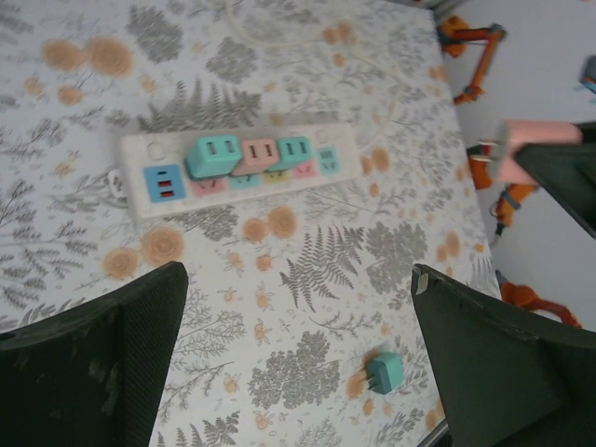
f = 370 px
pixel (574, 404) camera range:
2.4 inches
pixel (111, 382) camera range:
3.6 inches
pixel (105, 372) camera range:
3.5 inches
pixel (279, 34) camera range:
19.2 inches
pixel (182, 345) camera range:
14.3 inches
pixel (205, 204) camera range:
14.4 inches
